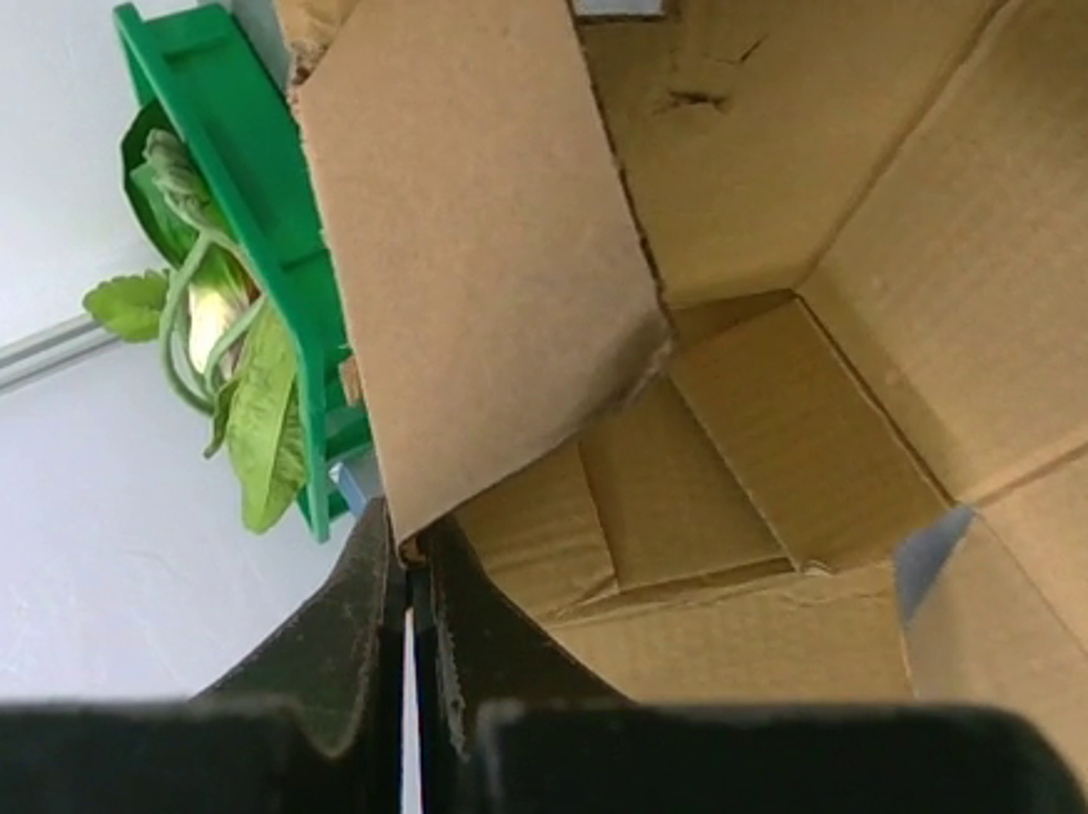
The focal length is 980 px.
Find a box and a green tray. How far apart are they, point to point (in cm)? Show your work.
Box: at (740, 282), depth ≈ 21.2 cm
Green tray: at (205, 85), depth ≈ 52.5 cm
Offset across the image ≈ 23.8 cm
Depth offset = 52.5 − 21.2 = 31.3 cm
Straight-line distance = √(offset across the image² + depth offset²) = √(23.8² + 31.3²) = 39.3 cm
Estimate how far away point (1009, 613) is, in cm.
19.7
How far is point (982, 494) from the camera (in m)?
0.19
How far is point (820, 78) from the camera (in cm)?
15.7
